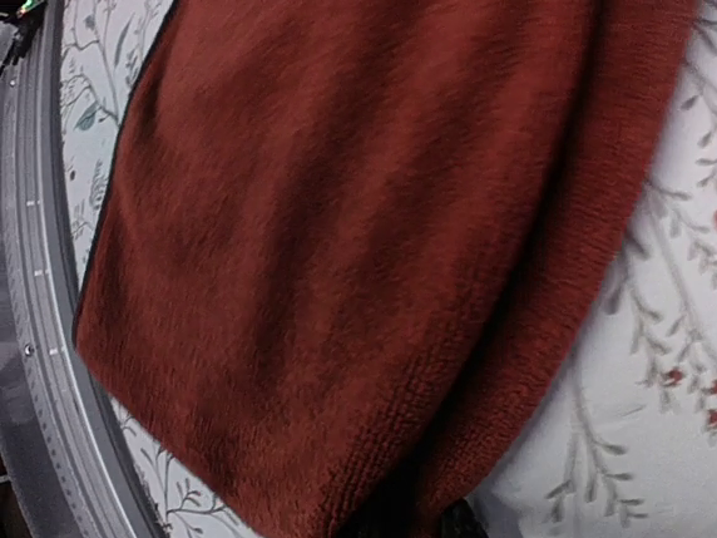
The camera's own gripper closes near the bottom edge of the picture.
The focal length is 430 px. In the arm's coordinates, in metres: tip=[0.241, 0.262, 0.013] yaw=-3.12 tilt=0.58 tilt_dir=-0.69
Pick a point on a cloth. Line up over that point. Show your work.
Cloth: at (369, 203)
Going straight down, the gripper lands at: (408, 516)
Error right in the picture: about -0.007 m
Error up in the picture: about 0.072 m
Picture right, in the arm's axes = (cos(yaw), sin(yaw)) = (cos(-3.12), sin(-3.12)) = (-1.000, -0.022)
Picture up, in the arm's axes = (-sin(yaw), cos(yaw)) = (0.022, -1.000)
Move = error right * picture right + error up * picture up = -0.007 * (-1.000, -0.022) + 0.072 * (0.022, -1.000) = (0.009, -0.072) m
Target = tip + move = (0.241, 0.262) + (0.009, -0.072) = (0.250, 0.190) m
Distance to move = sqrt(0.009^2 + (-0.072)^2) = 0.073 m
Lined up already (within 0.02 m)? 0.073 >= 0.02, so no
